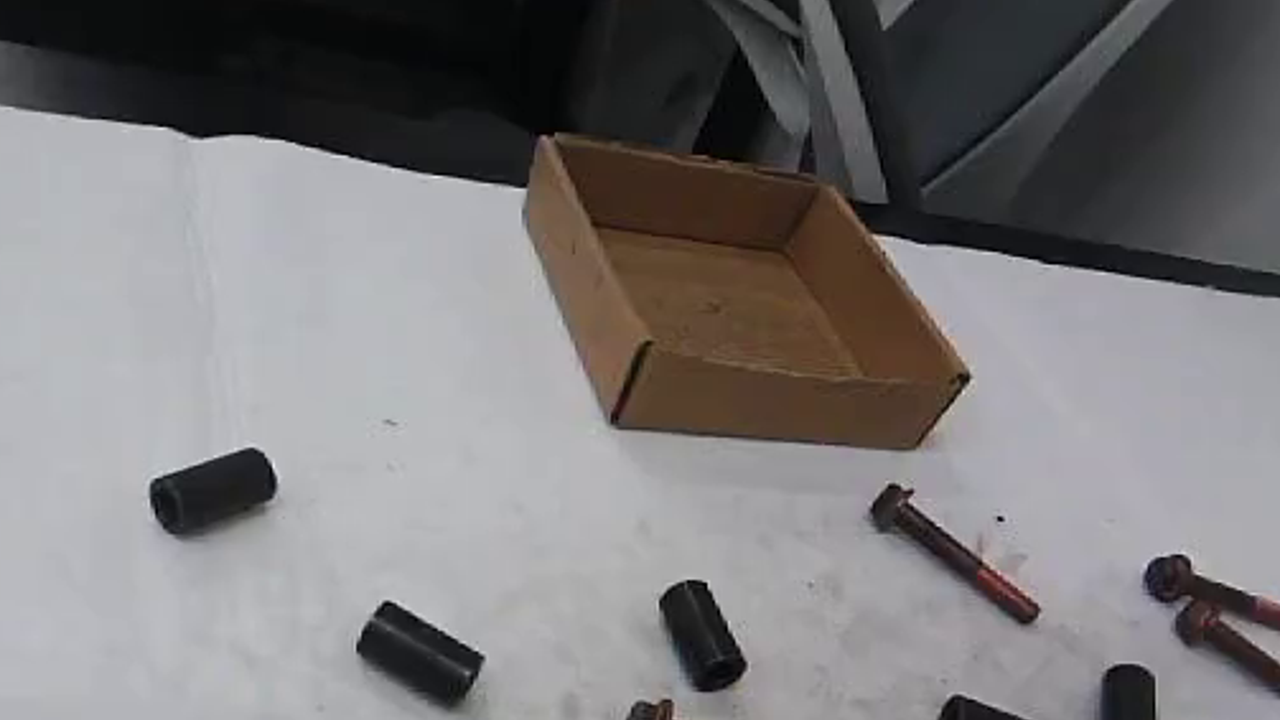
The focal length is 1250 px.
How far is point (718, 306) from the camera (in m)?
0.578
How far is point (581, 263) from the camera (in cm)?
51.0
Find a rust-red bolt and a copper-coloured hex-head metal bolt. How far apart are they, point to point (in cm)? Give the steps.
Rust-red bolt: pixel (1166, 576), depth ~ 51.3 cm
Copper-coloured hex-head metal bolt: pixel (894, 512), depth ~ 48.8 cm
Difference across the image ~ 11.9 cm
Depth difference = 51.3 - 48.8 = 2.5 cm
Total distance = sqrt(difference across the image**2 + depth difference**2) = sqrt(11.9**2 + 2.5**2) = 12.2 cm
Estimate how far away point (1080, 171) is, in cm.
110.2
